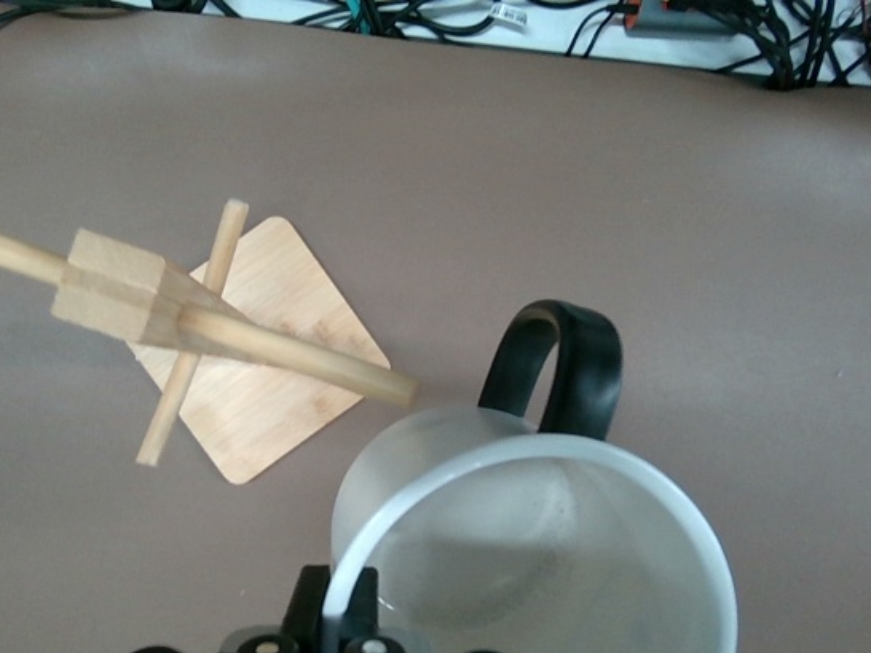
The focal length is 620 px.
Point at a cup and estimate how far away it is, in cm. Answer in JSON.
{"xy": [541, 546], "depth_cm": 19.7}
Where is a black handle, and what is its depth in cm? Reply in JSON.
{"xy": [587, 371], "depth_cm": 13.1}
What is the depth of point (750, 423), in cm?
53.3
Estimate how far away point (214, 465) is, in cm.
50.3
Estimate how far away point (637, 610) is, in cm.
16.4
